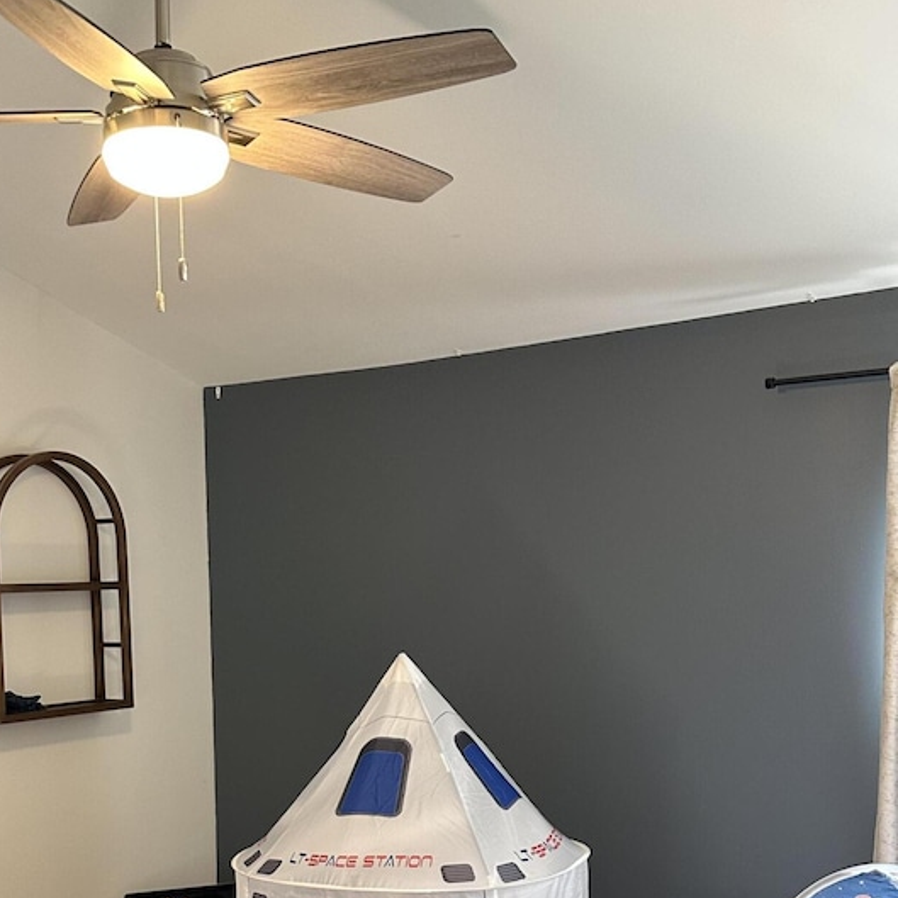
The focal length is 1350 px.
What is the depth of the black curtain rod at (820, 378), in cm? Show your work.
Edges: (764, 384), (889, 373)
Actual size ≈ 33.4 cm
Size in pixels = √((889 − 764)² + (384 − 373)²) = 125 px
Depth = focal length × actual size ÷ size in pixels = 1350 × 33.4 ÷ 125 = 360.7 cm
